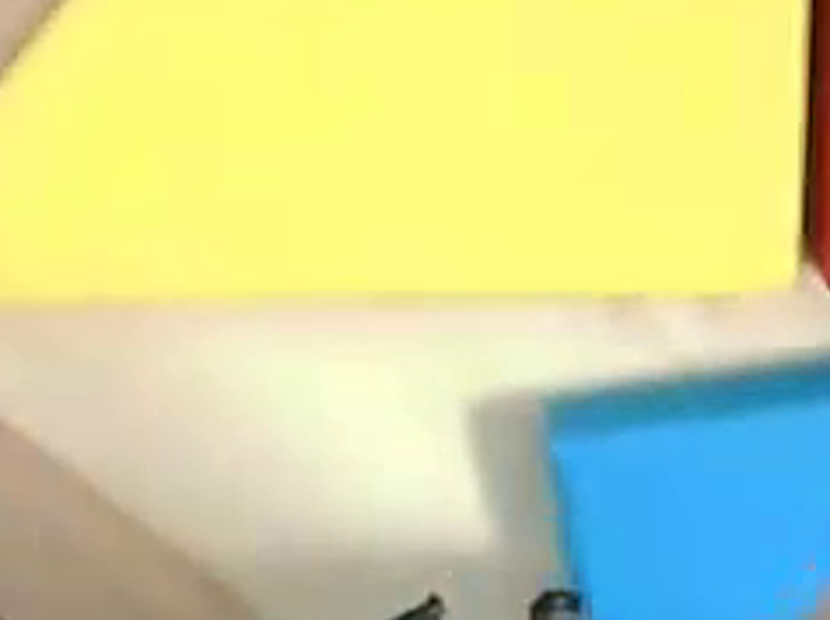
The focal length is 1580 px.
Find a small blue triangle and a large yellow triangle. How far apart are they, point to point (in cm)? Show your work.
Small blue triangle: pixel (719, 499), depth: about 11.8 cm
Large yellow triangle: pixel (453, 19), depth: about 10.4 cm
Gap in the image plane: about 3.8 cm
Depth gap = 11.8 - 10.4 = 1.4 cm
Total distance = sqrt(gap in the image plane^2 + depth gap^2) = sqrt(3.8^2 + 1.4^2) = 4.0 cm
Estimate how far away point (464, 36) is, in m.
0.104
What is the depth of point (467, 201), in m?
0.109
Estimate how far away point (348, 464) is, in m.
0.127
